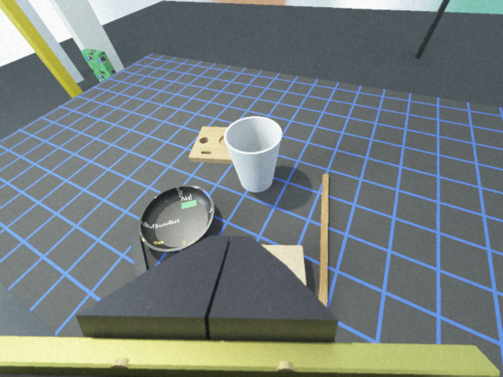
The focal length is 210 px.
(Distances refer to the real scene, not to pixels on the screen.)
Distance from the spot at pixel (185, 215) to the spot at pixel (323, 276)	223 millimeters
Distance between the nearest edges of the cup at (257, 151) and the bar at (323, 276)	85 millimeters
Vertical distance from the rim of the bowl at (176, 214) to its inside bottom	22 millimeters
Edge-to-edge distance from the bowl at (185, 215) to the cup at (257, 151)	57 millimeters
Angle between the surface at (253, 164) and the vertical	7 degrees
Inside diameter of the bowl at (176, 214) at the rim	107 millimeters
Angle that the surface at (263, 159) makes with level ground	83 degrees
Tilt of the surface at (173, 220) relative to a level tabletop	0 degrees
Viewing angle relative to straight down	37 degrees
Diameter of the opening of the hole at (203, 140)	21 millimeters
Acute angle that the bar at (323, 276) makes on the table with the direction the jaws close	78 degrees
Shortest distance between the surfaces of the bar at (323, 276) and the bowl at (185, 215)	158 millimeters
